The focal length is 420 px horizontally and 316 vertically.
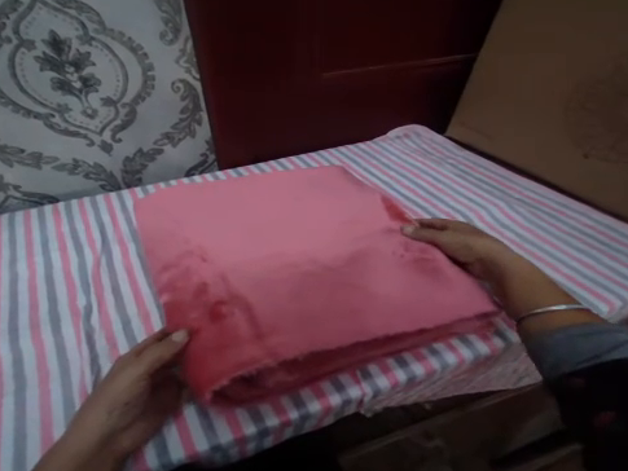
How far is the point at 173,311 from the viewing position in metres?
0.378

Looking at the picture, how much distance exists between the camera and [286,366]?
320 millimetres

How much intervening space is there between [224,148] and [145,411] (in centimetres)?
57.9

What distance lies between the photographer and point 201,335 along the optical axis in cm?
33.3

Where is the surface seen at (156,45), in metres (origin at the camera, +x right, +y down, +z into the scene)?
(-0.220, -0.346, 0.577)

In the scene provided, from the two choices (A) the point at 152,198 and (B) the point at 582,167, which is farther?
(B) the point at 582,167

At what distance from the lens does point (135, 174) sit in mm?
704

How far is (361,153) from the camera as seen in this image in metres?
0.803

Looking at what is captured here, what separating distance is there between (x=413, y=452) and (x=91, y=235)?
3.115ft

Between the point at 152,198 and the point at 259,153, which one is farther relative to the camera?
the point at 259,153

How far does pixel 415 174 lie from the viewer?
74.3cm

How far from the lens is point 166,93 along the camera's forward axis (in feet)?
2.068

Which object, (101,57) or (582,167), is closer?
(101,57)

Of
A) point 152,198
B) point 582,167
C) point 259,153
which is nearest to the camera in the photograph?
point 152,198

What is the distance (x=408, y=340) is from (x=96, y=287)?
0.363 meters

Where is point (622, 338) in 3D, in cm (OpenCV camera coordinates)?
(22.4, 9.9, 32.3)

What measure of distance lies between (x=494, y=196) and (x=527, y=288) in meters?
0.345

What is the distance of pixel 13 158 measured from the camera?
59.8 centimetres

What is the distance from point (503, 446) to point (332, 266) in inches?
37.32

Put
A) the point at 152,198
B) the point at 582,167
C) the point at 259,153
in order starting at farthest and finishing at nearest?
the point at 259,153, the point at 582,167, the point at 152,198

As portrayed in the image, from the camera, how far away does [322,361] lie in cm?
33.7

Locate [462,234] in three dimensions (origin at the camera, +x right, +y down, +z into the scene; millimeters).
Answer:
(158, -1, 465)

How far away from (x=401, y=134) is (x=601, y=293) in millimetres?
550
